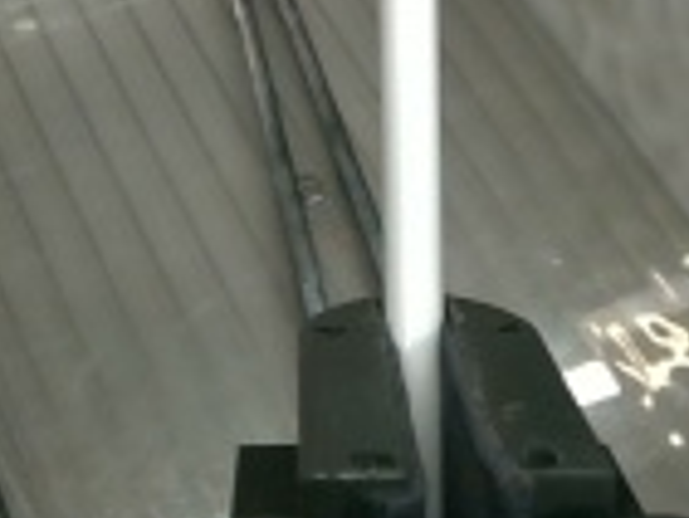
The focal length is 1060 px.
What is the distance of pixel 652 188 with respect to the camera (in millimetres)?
237

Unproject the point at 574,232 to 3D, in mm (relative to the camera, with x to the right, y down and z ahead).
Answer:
(49, -6, 230)

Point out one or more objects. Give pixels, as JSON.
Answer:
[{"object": "white chopstick", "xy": [408, 21]}]

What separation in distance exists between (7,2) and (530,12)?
0.12m

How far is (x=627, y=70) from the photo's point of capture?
235mm

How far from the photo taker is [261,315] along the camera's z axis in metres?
0.22

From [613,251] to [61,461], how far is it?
4.80 inches

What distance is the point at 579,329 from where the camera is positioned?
21.9 centimetres

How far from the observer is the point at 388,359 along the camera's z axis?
0.317ft

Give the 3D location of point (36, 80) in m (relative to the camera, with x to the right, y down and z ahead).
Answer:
(-0.070, -0.040, 0.241)

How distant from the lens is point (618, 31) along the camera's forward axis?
23.4 centimetres

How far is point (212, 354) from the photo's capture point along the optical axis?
211mm

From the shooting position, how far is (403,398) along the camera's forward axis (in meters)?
0.09

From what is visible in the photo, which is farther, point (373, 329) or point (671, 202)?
point (671, 202)

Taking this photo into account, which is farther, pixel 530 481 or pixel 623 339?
pixel 623 339

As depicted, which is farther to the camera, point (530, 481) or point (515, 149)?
point (515, 149)

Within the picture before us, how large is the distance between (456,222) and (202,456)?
0.244 ft

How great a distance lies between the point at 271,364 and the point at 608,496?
13.9 cm
